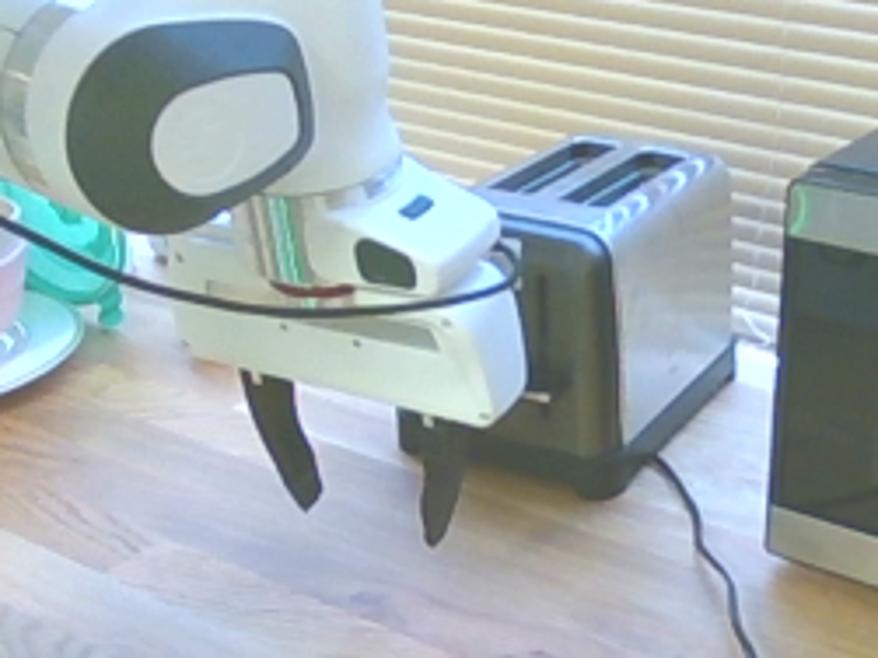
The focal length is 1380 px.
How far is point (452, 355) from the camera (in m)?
0.666
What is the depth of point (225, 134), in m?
0.549
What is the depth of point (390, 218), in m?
0.638
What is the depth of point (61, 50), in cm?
52.3
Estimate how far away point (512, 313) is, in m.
0.673
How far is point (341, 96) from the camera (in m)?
0.603
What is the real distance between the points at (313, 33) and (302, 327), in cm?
16.5
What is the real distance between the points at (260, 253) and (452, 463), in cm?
15.3
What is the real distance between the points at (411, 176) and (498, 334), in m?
0.087
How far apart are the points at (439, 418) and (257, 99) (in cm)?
20.0
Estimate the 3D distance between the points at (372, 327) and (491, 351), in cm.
6.7
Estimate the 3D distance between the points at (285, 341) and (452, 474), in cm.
11.1
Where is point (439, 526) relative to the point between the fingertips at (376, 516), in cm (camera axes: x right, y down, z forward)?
4.1, 0.5, -3.3
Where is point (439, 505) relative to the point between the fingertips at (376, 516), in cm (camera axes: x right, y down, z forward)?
4.2, -0.7, -4.4
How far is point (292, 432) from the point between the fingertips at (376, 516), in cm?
6.7
